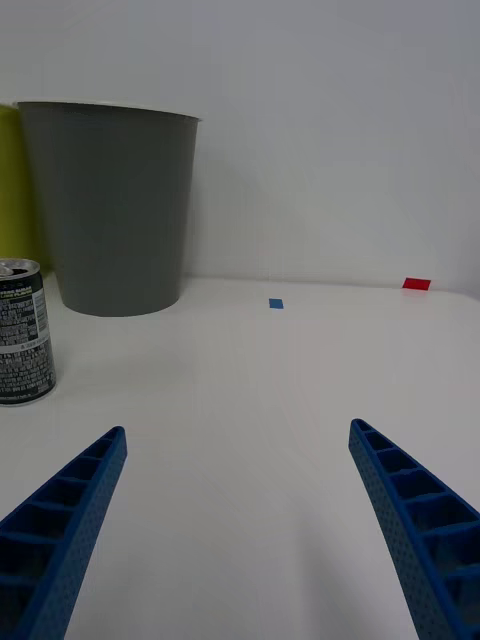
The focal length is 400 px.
How far is point (392,81) from where the picture was taken (centimeters)? Digits only.
Answer:
52.5
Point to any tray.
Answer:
not in the image
which is deeper the can near (22,332) or point (200,191)
Answer:
point (200,191)
